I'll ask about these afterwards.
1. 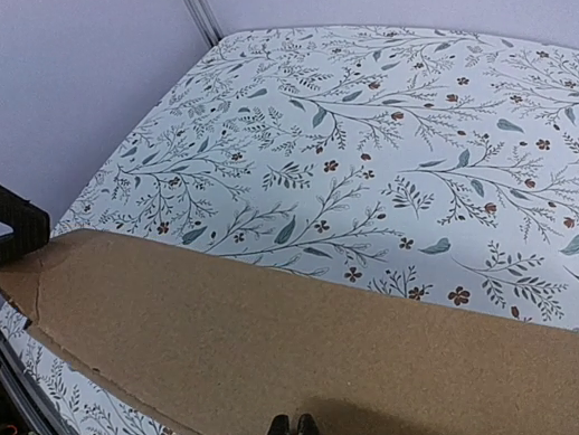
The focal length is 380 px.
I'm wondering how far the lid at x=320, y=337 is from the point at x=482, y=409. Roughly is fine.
About 2 in

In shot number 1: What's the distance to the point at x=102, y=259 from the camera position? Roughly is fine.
About 6 in

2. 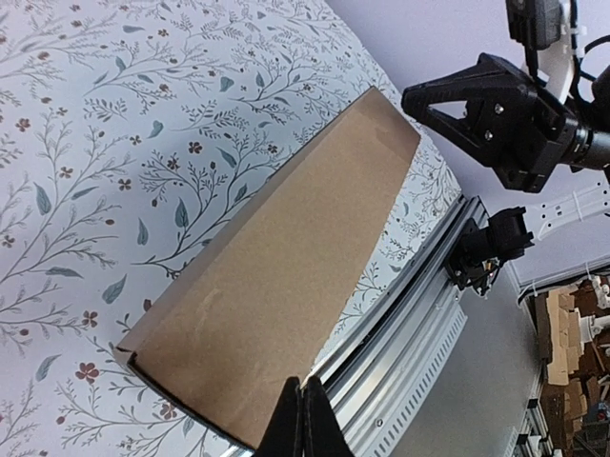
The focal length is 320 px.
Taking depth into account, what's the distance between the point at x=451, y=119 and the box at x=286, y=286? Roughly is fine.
About 6 in

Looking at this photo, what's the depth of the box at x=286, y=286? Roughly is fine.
About 5 in

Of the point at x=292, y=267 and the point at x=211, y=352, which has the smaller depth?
The point at x=211, y=352

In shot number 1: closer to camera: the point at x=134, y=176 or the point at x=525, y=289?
The point at x=525, y=289

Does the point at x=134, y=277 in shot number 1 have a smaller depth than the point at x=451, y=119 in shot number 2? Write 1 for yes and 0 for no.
1

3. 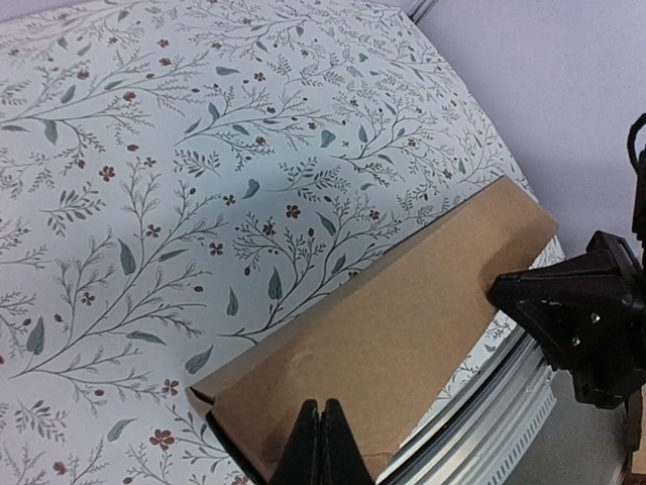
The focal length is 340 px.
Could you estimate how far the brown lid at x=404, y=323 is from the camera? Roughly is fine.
About 6 in

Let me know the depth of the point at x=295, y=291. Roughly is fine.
About 13 in

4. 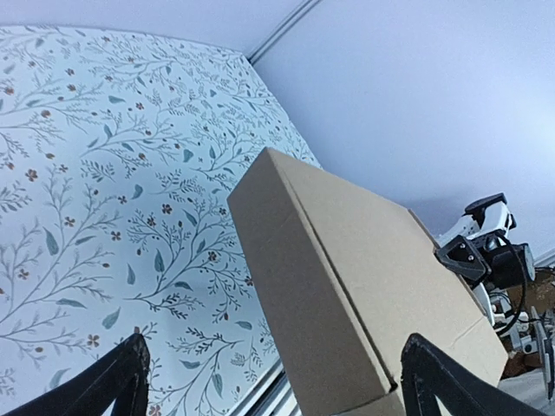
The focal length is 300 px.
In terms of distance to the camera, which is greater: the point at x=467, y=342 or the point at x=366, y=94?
The point at x=366, y=94

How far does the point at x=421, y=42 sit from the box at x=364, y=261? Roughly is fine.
About 30 in

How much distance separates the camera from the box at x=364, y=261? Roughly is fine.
About 7 in

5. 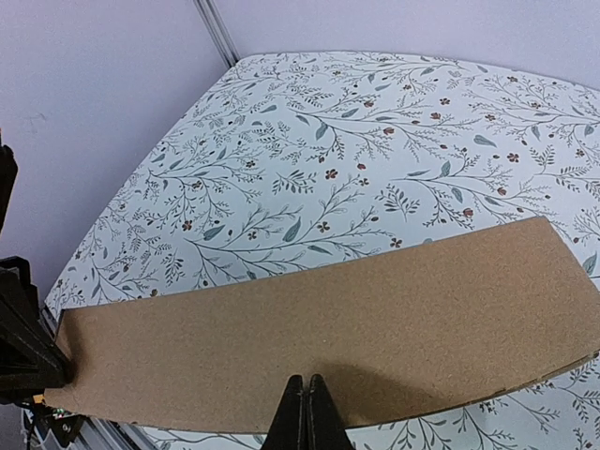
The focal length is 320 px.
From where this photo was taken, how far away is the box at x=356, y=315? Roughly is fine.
About 4 in

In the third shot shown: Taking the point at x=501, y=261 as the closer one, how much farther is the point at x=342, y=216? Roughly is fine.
About 8 in

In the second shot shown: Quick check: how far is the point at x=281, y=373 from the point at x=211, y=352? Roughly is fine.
About 1 in

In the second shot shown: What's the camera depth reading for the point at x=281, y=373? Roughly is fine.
About 5 in

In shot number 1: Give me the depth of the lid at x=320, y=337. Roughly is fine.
About 4 in

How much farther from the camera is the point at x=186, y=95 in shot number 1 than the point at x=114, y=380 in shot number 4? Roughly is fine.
22 in

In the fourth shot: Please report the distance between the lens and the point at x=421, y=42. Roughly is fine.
About 26 in

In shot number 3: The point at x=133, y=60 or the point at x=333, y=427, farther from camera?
The point at x=133, y=60

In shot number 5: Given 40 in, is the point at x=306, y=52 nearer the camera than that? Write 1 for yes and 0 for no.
1

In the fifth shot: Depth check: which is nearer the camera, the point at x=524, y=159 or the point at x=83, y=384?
The point at x=83, y=384

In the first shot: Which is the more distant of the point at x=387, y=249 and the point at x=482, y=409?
The point at x=387, y=249

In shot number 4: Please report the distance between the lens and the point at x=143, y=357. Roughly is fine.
About 3 in

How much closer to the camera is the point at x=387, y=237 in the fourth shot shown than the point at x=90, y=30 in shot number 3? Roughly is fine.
4 in

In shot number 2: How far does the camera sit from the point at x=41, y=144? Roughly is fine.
About 10 in

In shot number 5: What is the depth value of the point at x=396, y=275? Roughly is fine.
About 4 in

